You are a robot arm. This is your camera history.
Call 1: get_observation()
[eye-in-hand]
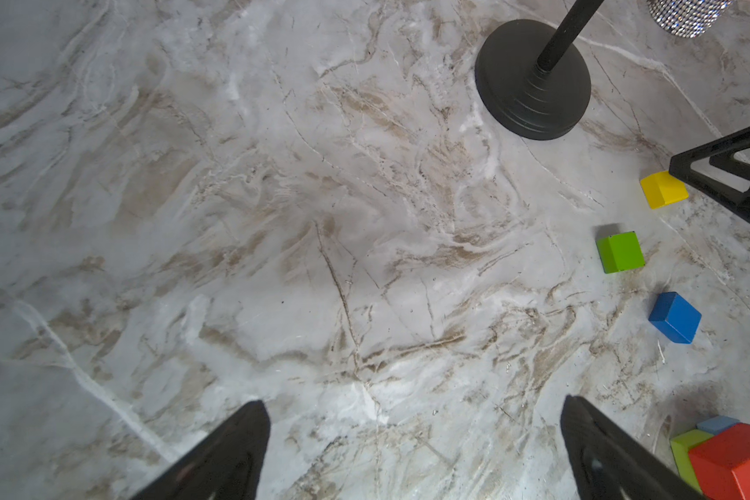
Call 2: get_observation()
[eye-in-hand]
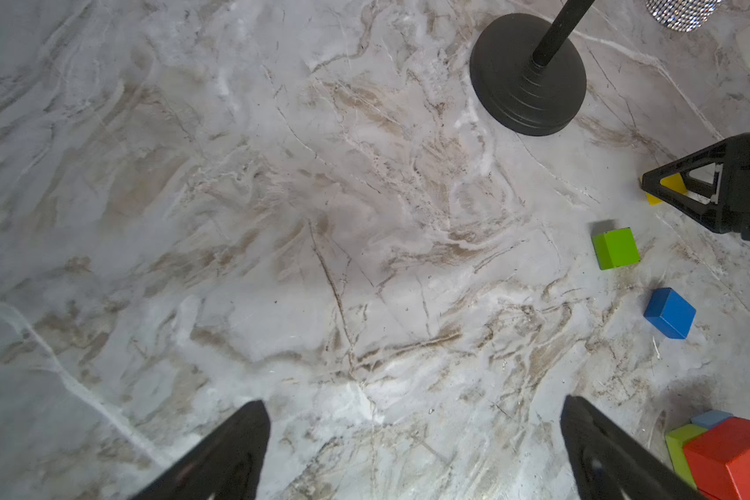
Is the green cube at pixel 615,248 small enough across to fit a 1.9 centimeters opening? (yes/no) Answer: no
